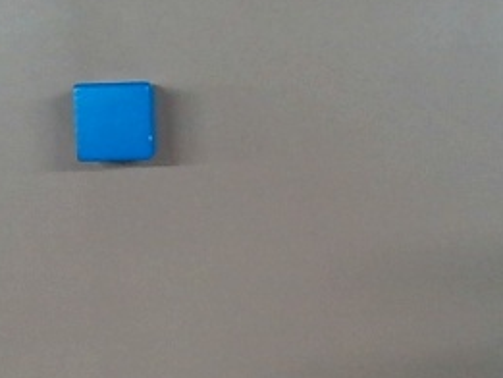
[request] Judging by the image, how wide do you think the blue cube at pixel (112,112) is in millimetres? A rough figure will do. Spell it out.
[reply] Fifty-one millimetres.
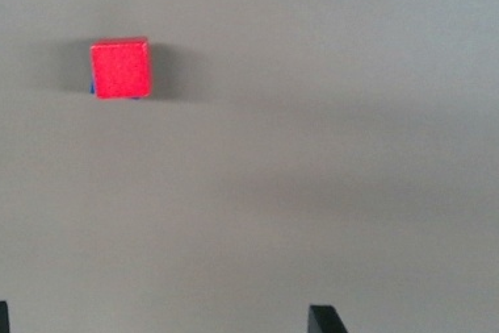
[request] Judging by the image, how wide do you think the red block at pixel (120,58) is in millimetres? A rough figure will do. Spell it out.
[reply] Fifty-seven millimetres.
